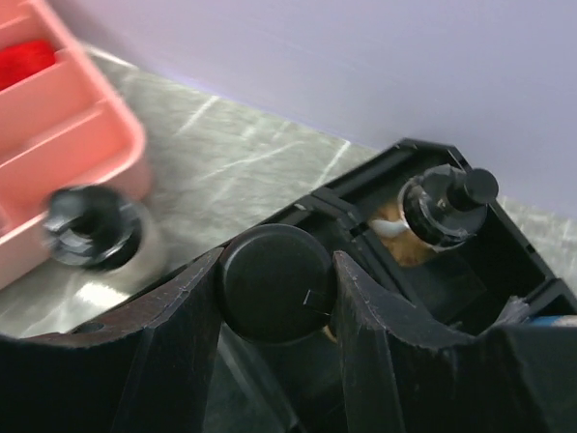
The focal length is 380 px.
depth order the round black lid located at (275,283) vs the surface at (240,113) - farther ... the surface at (240,113)
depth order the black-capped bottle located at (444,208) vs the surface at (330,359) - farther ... the surface at (330,359)
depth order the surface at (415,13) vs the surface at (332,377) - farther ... the surface at (332,377)
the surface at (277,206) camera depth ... 0.376 m
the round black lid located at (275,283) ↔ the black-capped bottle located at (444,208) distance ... 0.185 m
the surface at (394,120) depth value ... 0.363 m
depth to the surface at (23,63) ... 0.324 m
